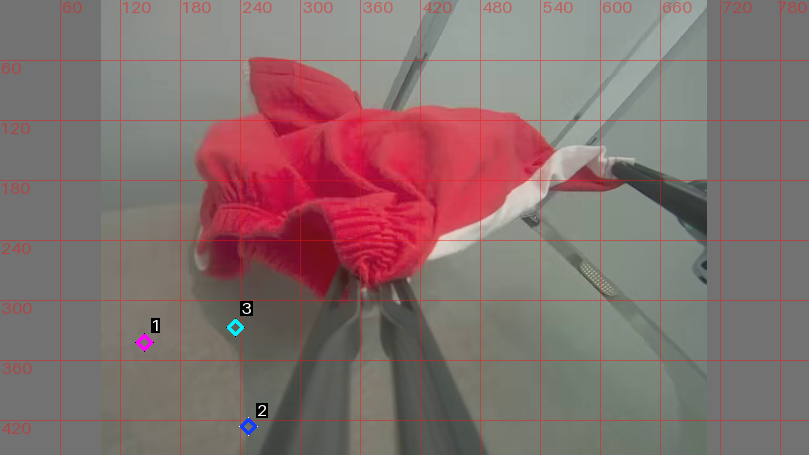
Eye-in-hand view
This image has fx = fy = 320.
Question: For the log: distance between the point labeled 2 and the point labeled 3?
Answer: 3.2 inches

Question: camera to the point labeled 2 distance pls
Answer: 7.8 inches

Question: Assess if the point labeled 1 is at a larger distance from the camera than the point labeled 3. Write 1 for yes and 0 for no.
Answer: 0

